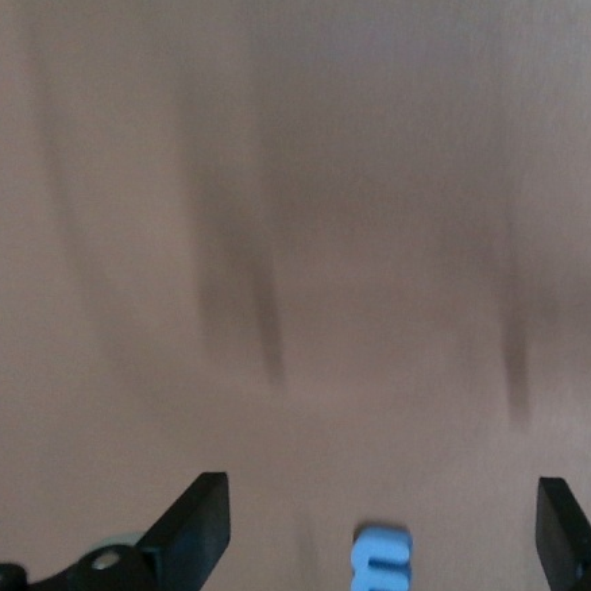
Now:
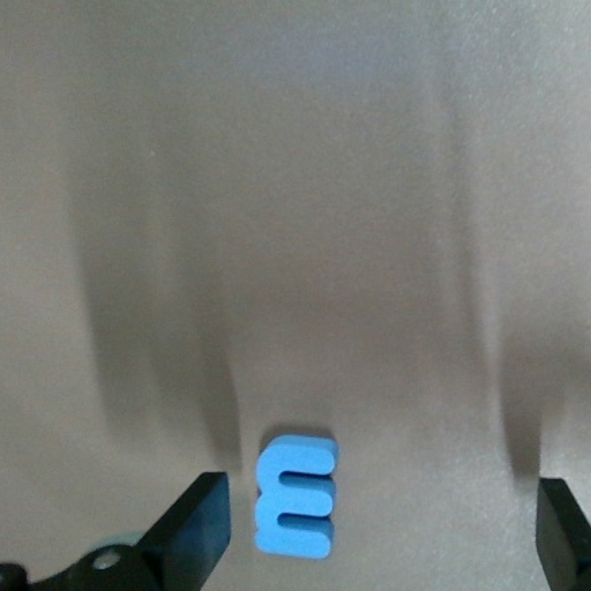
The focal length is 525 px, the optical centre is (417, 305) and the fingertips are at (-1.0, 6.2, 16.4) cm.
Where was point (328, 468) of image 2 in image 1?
[405, 558]
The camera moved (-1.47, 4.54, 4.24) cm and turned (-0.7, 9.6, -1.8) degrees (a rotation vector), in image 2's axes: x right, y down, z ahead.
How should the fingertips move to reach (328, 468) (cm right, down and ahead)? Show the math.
Same point in image 1: (405, 558)
Lens distortion: small
Without the rotation = (405, 558) rotated by (0.7, -9.6, 1.8) degrees = (308, 553)
Disparity in y = 553 - 468 = 85 px
Pixels from centre = 553 - 305 = 248 px
Depth = (focal length × move down - pixels from centre × move ahead) / disparity = (525 × 4.54 - 248 × 4.24) / 85 = (2383.5 - 1051.52) / 85 = 1331.98 / 85 = 15.7 cm
Right of the camera = (x - centre x) × depth / focal length = (328 - 417) × 15.7 / 525 = -2.7 cm
Down from the camera = (y - centre y) × depth / focal length = (468 - 305) × 15.7 / 525 = 4.9 cm
From the fingertips = (right, down, depth) - fingertips = (-2.7, 4.9, 15.7) - (-1.0, 6.2, 16.4) = (-1.7, -1.3, -0.7) cm
Between the fingers? maybe
